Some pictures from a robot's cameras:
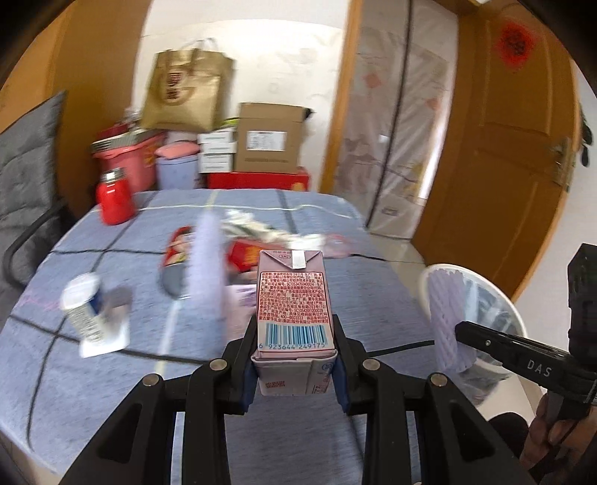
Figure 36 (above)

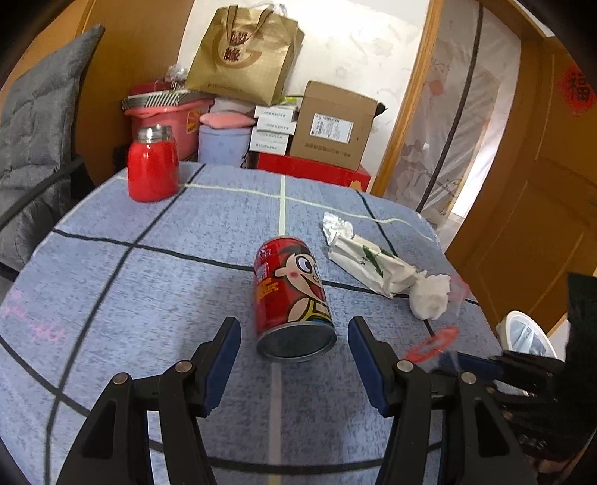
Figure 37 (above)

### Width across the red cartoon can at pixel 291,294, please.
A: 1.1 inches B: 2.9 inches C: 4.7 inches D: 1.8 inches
D

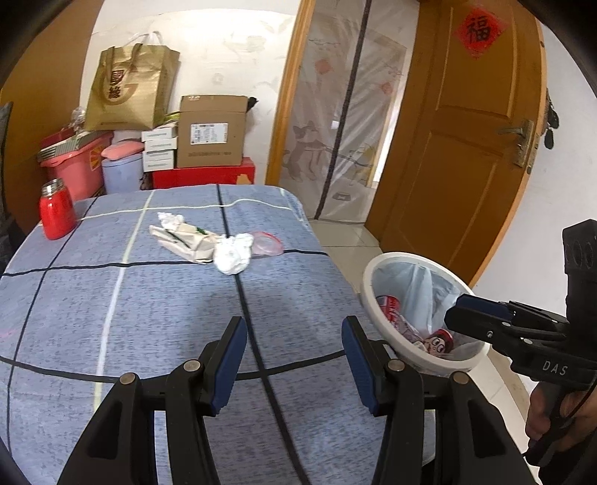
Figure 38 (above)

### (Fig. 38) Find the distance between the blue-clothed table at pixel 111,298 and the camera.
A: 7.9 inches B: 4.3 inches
A

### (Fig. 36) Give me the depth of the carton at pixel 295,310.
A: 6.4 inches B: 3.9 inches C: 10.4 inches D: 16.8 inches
B

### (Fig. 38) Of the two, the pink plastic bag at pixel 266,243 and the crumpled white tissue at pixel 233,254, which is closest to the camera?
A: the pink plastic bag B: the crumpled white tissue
B

